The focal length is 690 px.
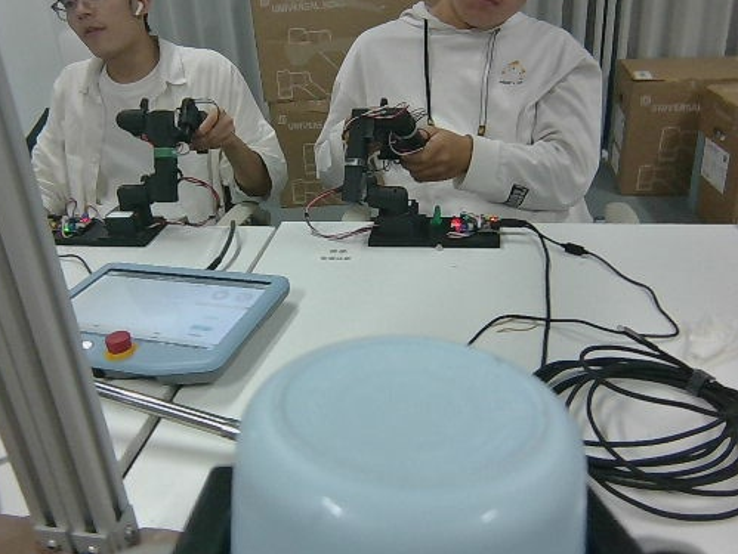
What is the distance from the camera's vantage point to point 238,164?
54.96 inches

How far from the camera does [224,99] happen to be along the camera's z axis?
1477mm

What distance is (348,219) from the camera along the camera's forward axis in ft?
3.751

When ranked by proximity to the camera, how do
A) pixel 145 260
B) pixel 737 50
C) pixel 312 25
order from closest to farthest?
pixel 145 260, pixel 312 25, pixel 737 50

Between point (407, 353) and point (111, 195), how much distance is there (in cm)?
147.8

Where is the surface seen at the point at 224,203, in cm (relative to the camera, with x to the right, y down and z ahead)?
(-30.3, -15.5, 142.3)

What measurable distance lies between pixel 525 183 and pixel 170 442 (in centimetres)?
82.1

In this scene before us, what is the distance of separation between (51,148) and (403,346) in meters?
1.578

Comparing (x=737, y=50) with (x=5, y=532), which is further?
(x=737, y=50)

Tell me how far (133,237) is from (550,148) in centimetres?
76.6

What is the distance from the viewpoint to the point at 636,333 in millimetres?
813

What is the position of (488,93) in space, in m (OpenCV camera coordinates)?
(0.231, -0.355, 1.327)

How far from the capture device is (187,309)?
2.811 feet

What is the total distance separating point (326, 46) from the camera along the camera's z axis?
2.706m

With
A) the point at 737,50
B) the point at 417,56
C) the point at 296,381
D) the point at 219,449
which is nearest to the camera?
the point at 296,381

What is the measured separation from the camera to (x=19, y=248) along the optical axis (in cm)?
36.1

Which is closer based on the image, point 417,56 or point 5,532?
point 5,532

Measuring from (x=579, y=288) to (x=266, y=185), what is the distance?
2.577 ft

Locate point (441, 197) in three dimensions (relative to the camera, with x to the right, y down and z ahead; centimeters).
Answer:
(13.6, -15.0, 129.2)

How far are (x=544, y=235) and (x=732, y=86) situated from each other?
197.6 centimetres

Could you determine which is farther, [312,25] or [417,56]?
[312,25]

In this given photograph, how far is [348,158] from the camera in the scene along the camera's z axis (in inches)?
41.43

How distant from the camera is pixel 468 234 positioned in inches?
40.59
